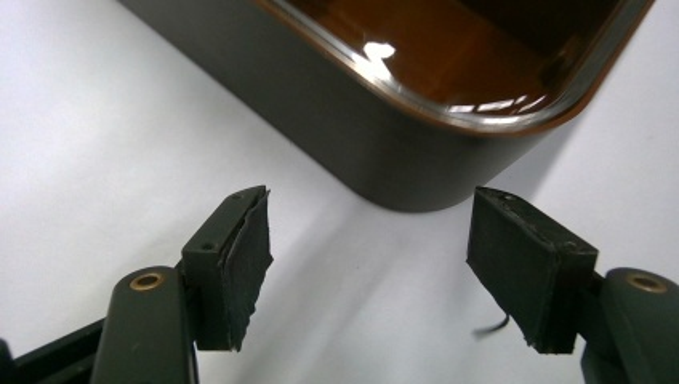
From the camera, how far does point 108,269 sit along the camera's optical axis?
4.75 inches

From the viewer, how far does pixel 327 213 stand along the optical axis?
0.136m

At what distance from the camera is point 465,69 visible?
0.170 metres

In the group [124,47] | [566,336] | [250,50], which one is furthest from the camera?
[124,47]

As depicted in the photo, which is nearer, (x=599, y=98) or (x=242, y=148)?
(x=242, y=148)

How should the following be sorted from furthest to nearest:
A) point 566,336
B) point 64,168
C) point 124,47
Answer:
point 124,47, point 64,168, point 566,336

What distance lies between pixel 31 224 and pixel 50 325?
0.122ft

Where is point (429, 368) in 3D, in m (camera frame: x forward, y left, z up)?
(0.120, -0.031, -0.061)

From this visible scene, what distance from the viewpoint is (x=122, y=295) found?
61mm

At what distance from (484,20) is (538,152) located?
0.080 meters

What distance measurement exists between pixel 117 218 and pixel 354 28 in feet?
0.445

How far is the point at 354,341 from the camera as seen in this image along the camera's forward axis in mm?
121

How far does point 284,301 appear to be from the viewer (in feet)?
0.404

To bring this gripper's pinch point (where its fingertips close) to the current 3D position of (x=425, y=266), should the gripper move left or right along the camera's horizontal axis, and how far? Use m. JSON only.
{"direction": "right", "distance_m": 0.023}

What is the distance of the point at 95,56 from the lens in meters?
0.151

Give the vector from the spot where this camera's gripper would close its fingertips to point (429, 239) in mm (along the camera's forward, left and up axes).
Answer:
(24, -26, -11)

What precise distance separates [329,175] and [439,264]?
56mm

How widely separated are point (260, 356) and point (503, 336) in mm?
87

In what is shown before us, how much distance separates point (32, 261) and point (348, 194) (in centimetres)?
11.4

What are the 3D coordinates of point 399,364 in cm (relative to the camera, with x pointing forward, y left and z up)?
(12.0, -2.1, -5.9)

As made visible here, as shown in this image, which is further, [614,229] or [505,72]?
[505,72]

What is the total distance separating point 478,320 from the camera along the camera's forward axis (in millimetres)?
128

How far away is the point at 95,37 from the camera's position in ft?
0.508

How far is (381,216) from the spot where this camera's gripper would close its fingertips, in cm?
2.6

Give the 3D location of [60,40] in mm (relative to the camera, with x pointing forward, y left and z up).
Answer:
(152, 123, 67)

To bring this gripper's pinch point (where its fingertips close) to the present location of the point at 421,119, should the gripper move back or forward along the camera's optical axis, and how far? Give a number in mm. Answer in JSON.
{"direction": "back", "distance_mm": 32}

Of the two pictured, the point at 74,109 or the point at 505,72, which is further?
the point at 505,72
